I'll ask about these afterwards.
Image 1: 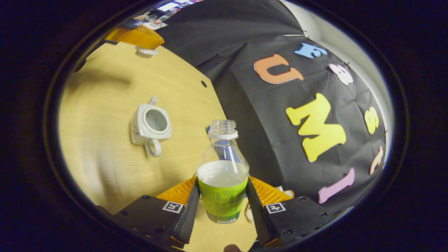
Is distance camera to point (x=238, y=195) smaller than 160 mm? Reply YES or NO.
YES

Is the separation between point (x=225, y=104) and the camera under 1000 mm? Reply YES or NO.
YES

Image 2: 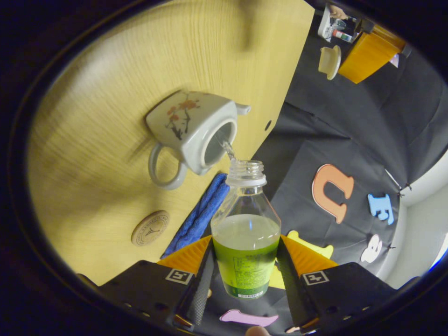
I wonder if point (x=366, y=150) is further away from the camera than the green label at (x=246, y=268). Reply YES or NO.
YES

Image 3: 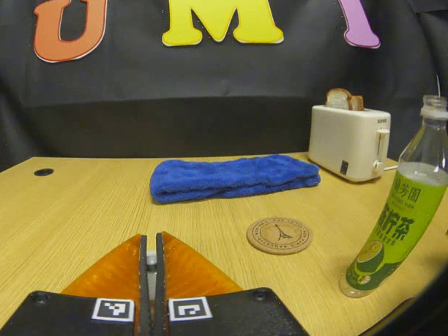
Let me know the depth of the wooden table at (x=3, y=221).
The camera is 228 mm from the wooden table at (x=3, y=221).

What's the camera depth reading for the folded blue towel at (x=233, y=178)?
Estimated at 409 mm.

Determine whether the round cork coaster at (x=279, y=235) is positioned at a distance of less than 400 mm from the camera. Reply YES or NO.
YES

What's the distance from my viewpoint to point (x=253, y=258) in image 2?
Around 92 mm.

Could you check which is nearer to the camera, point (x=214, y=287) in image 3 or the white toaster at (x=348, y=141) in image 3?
The nearer one is point (x=214, y=287) in image 3.

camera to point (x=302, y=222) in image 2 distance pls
About 577 mm from the camera.

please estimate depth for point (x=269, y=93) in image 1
630 mm or so.

